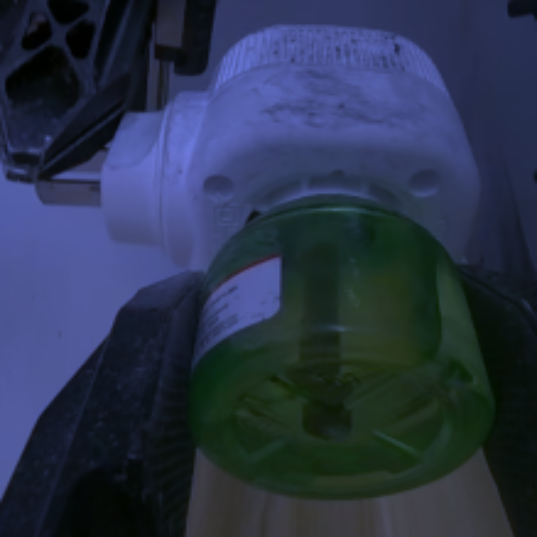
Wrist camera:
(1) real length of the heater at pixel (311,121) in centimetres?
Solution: 8.3 centimetres
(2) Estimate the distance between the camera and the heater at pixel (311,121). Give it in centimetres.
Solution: 9.2 centimetres
